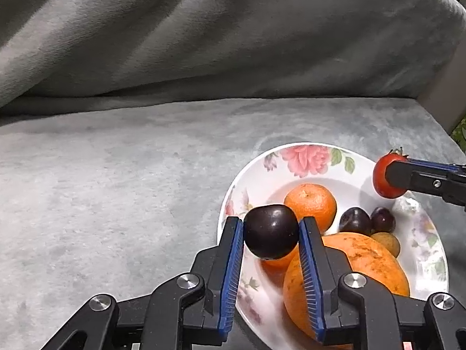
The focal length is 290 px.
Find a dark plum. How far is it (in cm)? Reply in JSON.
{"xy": [270, 236], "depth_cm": 11.6}
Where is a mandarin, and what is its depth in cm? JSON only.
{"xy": [310, 205], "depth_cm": 19.0}
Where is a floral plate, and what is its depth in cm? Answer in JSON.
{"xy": [433, 262], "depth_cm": 19.5}
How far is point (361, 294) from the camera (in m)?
0.072
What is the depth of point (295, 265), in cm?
14.6
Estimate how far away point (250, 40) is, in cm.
25.3
